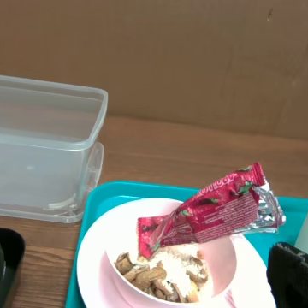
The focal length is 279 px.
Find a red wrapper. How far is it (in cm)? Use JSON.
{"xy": [213, 210], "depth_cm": 23.7}
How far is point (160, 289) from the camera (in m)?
0.225
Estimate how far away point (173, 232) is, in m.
0.255
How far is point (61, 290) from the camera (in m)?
0.251
